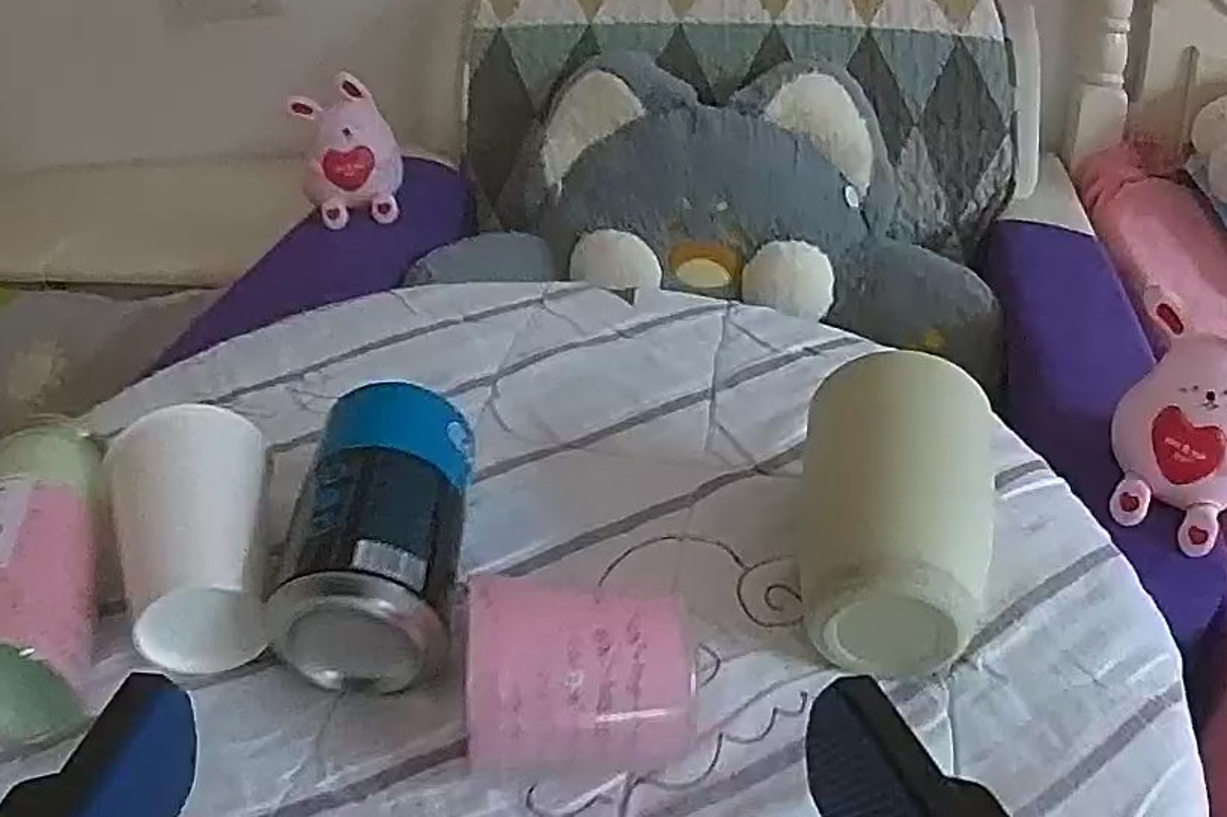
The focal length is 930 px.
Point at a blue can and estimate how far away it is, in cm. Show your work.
Position in the image: (378, 525)
Endpoints: (291, 525), (460, 548)
Size in the image = sqrt((460 - 291)^2 + (548 - 525)^2) = 171 px
Physical size: about 5.9 cm
Distance = focal length * physical size / size in the image = 930 * 5.9 / 171 = 32.1 cm
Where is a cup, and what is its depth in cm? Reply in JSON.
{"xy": [185, 470], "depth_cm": 33.6}
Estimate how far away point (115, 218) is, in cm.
138.5
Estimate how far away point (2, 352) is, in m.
1.122
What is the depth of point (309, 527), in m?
0.314
